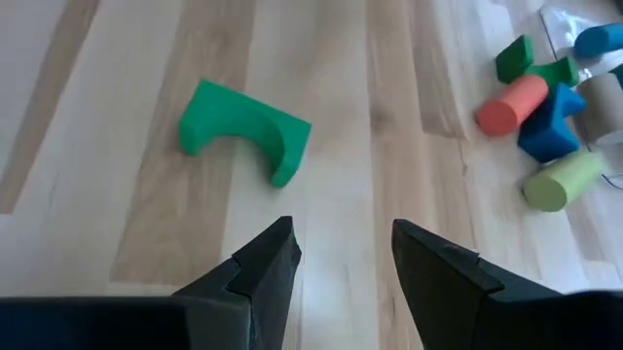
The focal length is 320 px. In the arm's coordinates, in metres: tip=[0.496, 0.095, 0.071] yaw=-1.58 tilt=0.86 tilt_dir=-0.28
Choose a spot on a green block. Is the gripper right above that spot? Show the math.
Green block: at (224, 113)
Spot straight below the gripper: (297, 266)
Gap right in the picture: about -0.049 m
Gap up in the picture: about 0.070 m
Picture right, in the arm's axes = (cos(yaw), sin(yaw)) = (cos(-1.58), sin(-1.58)) = (-0.009, -1.000)
Picture up, in the arm's axes = (-sin(yaw), cos(yaw)) = (1.000, -0.009)
Move = gap right * picture right + gap up * picture up = -0.049 * (-0.009, -1.000) + 0.070 * (1.000, -0.009) = (0.070, 0.048) m
New position = tip + move = (0.496, 0.095) + (0.070, 0.048) = (0.566, 0.143) m
Length of the move = sqrt(0.070^2 + 0.048^2) = 0.085 m
Lined up (within 0.02 m)? 0.085 >= 0.02, so no
